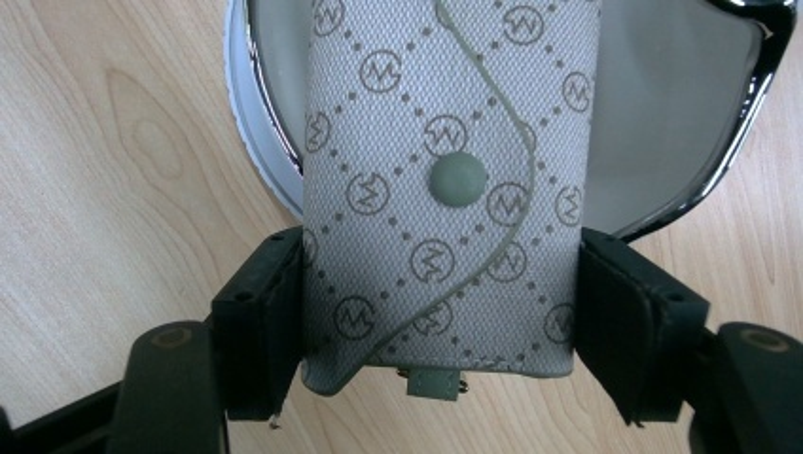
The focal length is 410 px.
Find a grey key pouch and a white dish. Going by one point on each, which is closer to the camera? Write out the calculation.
Grey key pouch: pixel (446, 190), depth ≈ 7.9 cm
White dish: pixel (663, 104), depth ≈ 11.6 cm
Compare the depths: 7.9 < 11.6
Closer to the camera: grey key pouch
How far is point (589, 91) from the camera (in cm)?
8.0
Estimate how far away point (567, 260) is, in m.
0.08
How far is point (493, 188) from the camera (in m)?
0.08
